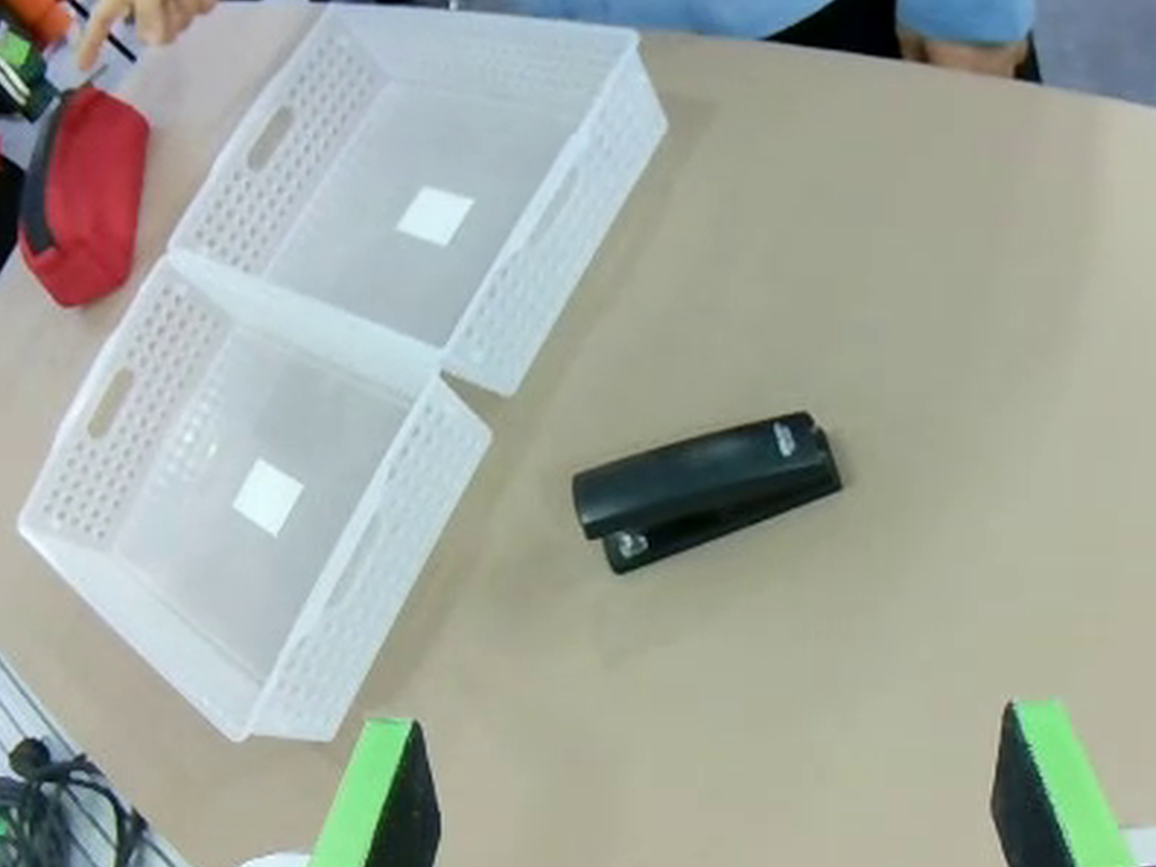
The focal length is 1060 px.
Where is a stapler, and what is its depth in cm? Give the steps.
Location: (704, 486)
Edge pixels: (581, 530), (830, 447)
Size in pixels = sqrt((830 - 581)^2 + (530 - 447)^2) = 262 px
Actual size: about 11.6 cm
Depth = focal length * actual size / size in pixels = 1060 * 11.6 / 262 = 46.9 cm
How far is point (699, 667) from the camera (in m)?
0.479
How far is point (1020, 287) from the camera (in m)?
0.493
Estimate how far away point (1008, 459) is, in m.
0.462
